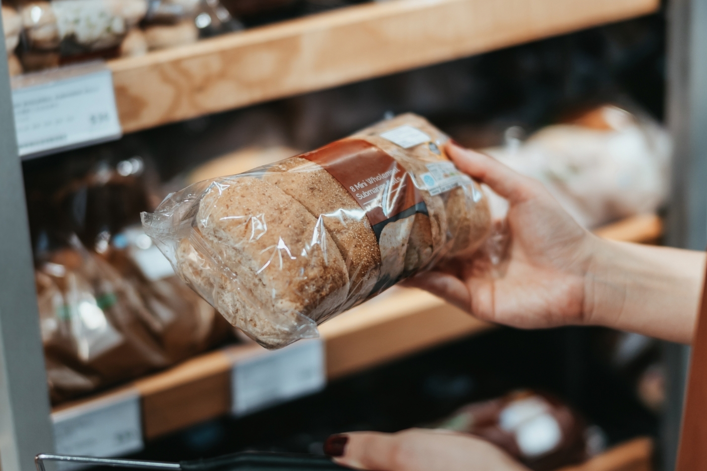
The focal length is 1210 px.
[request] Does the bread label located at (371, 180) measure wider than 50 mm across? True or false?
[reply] true
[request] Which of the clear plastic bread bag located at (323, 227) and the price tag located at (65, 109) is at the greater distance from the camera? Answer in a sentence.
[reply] Between the clear plastic bread bag located at (323, 227) and the price tag located at (65, 109), the greater distance from the camera belongs to the price tag.
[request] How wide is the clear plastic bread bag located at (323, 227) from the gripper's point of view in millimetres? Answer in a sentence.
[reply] The clear plastic bread bag located at (323, 227) measures 105 mm across.
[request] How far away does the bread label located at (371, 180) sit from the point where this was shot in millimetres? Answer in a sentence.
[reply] The bread label located at (371, 180) has a depth from the camera of 812 mm.
